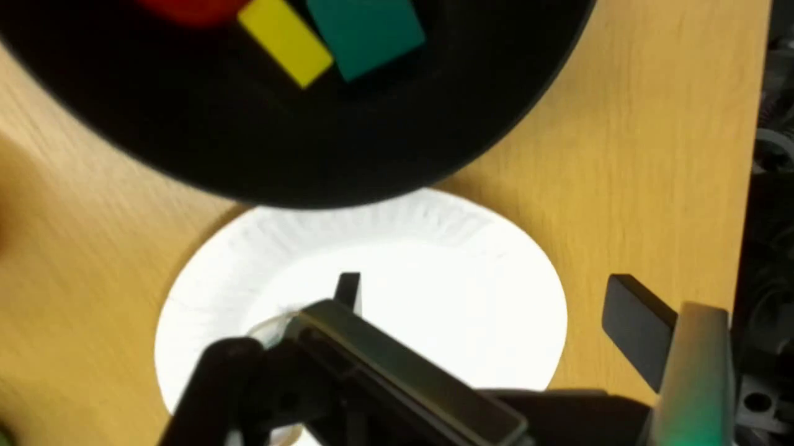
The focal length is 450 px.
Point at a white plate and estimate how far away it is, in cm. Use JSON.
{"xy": [464, 298], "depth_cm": 26.2}
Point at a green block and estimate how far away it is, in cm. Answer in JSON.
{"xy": [370, 28], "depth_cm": 17.5}
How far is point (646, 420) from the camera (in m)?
0.086
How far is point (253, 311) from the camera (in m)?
0.242
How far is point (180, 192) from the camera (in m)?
0.212
